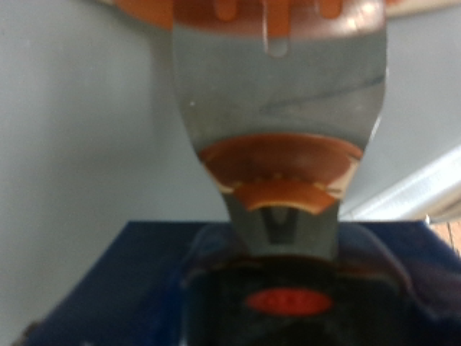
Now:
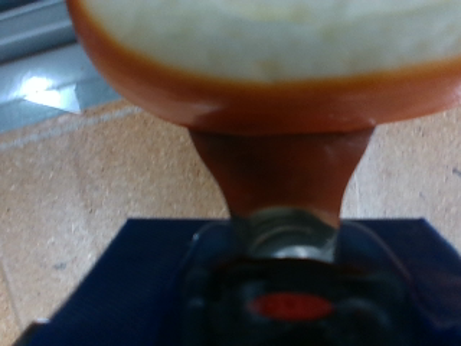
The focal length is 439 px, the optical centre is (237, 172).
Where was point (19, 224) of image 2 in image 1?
out of view
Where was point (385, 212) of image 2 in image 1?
out of view
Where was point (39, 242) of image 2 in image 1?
out of view
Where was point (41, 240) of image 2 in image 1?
out of view
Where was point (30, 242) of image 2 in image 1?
out of view
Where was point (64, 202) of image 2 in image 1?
out of view
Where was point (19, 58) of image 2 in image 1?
out of view
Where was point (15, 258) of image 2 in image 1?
out of view
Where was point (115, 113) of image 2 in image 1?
out of view
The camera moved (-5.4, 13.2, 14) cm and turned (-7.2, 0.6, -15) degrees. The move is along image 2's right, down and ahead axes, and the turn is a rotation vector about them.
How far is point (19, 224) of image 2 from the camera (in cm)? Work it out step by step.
Match in image 1: out of view, so can't triangulate
Estimated depth ≈ 23.6 cm
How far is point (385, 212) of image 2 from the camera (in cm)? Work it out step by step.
Match in image 1: out of view, so can't triangulate
Estimated depth ≈ 23.8 cm
